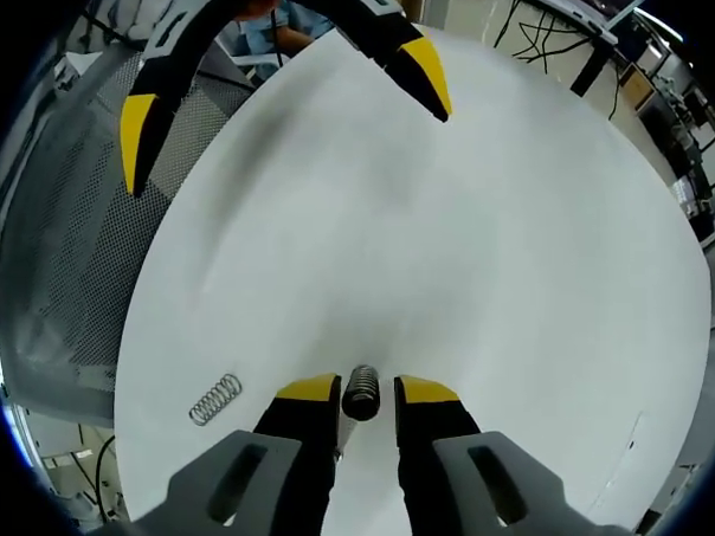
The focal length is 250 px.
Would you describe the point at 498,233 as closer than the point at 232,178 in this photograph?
Yes

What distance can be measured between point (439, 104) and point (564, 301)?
0.546ft

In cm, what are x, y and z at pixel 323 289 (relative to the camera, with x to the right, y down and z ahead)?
(-2.1, 1.3, 15.6)

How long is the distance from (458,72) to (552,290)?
0.829ft

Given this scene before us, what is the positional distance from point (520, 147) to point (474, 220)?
10.7 cm

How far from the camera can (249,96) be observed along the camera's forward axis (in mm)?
212

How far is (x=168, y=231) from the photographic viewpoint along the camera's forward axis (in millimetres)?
172

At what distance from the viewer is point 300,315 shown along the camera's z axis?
0.499 ft

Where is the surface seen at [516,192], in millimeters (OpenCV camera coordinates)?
(128, -62, 167)

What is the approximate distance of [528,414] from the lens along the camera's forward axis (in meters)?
0.127

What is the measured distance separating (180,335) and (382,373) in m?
0.150

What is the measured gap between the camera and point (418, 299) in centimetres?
15.2

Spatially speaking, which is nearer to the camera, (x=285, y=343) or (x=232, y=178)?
(x=285, y=343)

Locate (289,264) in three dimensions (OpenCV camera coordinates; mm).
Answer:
(-44, -2, 160)

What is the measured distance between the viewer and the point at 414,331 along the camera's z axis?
5.79 inches

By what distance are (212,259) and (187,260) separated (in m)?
0.026

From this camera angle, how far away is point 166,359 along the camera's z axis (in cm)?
14.7

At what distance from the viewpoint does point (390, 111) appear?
190 millimetres

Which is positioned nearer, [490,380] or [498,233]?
[490,380]

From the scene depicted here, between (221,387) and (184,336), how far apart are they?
51 millimetres

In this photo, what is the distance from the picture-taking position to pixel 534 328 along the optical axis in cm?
14.2
